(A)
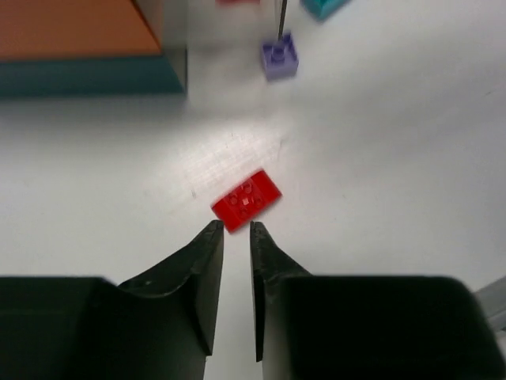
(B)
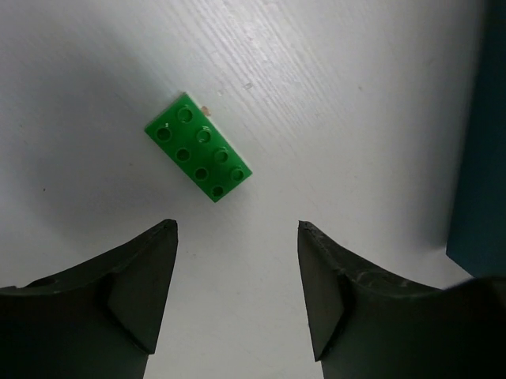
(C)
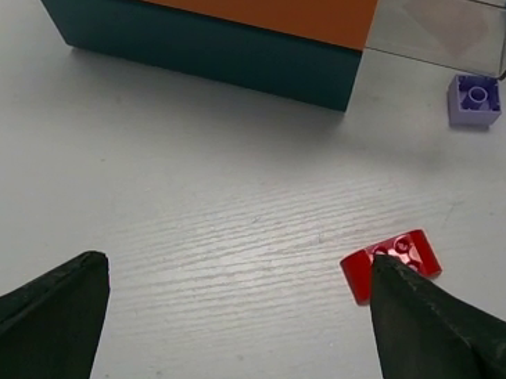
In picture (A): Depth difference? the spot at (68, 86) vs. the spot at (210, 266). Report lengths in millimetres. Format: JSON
{"result_mm": 188}

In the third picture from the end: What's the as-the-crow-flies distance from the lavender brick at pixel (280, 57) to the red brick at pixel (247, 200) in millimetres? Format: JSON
{"result_mm": 136}

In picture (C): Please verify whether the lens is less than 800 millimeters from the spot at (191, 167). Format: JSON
{"result": true}

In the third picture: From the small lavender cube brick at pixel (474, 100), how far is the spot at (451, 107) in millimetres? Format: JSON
{"result_mm": 18}

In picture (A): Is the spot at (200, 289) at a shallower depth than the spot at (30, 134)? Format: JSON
{"result": true}

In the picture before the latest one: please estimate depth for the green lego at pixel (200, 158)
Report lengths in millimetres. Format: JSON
{"result_mm": 186}

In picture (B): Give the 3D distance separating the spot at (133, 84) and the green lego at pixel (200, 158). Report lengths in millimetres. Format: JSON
{"result_mm": 55}

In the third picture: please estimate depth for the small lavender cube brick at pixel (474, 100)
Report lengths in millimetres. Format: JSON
{"result_mm": 399}

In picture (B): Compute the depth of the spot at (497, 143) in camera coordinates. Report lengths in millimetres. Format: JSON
{"result_mm": 208}

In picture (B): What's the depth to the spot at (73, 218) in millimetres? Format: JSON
{"result_mm": 195}

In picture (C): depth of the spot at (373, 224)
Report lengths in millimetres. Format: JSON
{"result_mm": 388}

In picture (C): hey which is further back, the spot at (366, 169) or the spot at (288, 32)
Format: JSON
{"result": "spot at (366, 169)"}

